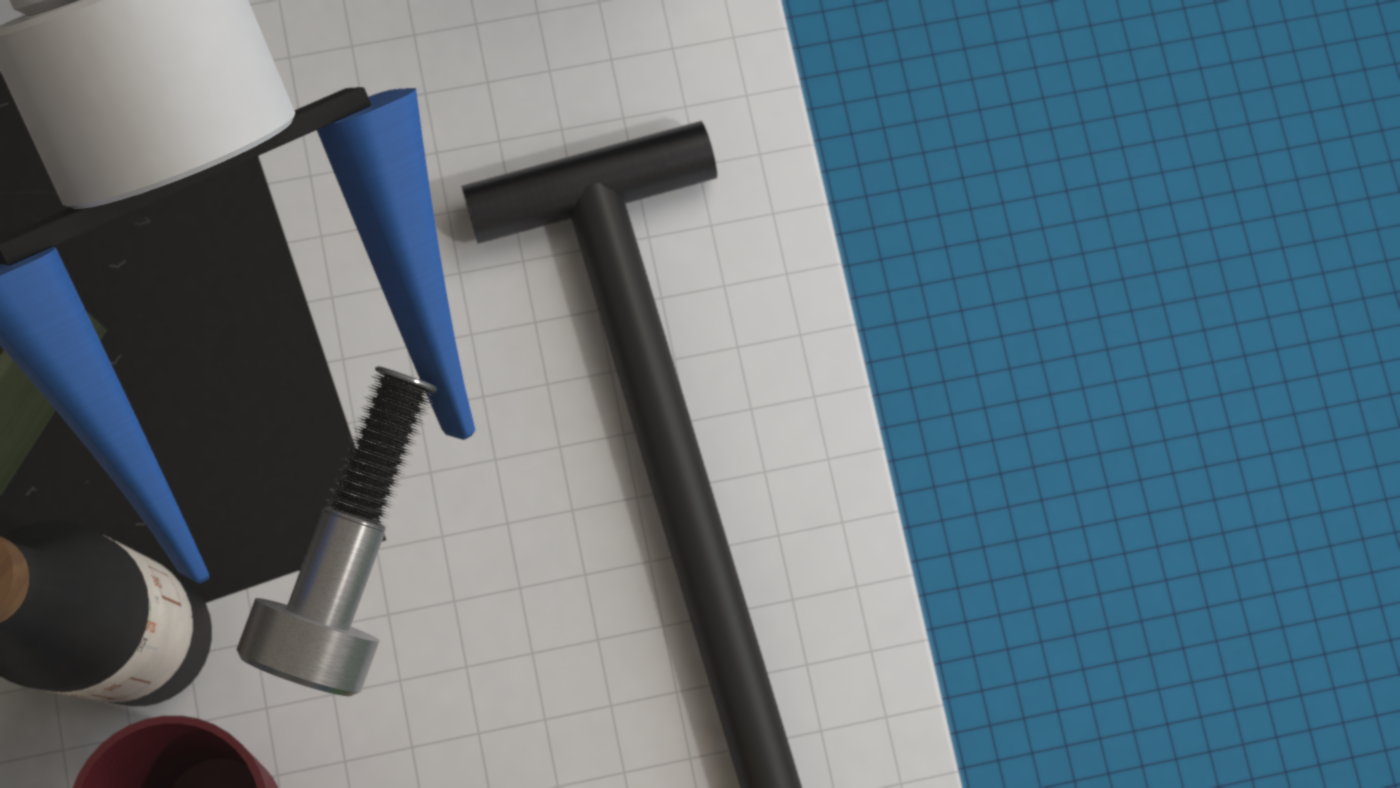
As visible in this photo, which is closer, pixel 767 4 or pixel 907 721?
pixel 907 721

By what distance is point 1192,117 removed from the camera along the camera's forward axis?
1815 mm

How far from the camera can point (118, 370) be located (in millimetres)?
858

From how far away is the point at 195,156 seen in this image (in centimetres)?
50.6

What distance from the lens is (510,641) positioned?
2.762ft

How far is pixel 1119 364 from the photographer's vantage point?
1.765 meters

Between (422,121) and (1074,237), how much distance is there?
3.324ft

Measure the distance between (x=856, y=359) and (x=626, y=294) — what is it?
10.8 centimetres

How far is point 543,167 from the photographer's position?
86.1 centimetres

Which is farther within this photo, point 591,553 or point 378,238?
point 591,553

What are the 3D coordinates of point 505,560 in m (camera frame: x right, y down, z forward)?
(-0.084, 0.072, 0.849)

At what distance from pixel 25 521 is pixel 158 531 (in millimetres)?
333

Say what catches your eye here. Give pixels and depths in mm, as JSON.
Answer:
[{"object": "bolt", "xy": [340, 557], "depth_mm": 565}]

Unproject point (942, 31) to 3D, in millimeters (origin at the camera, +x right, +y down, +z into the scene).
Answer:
(224, -335, 1822)

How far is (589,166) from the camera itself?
2.816ft

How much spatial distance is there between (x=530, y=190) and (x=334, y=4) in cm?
13.5

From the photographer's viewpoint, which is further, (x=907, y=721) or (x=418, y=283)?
(x=907, y=721)

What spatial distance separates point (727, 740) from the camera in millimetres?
822
